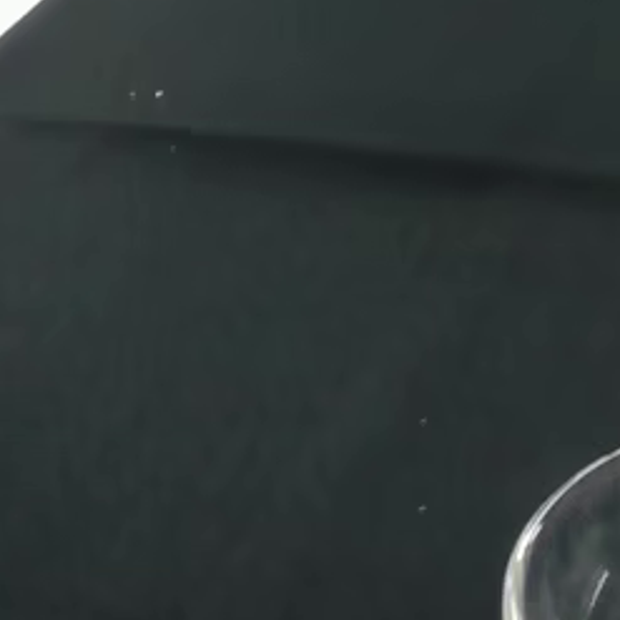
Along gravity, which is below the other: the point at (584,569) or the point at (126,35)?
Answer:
the point at (126,35)
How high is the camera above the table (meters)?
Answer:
0.287 m
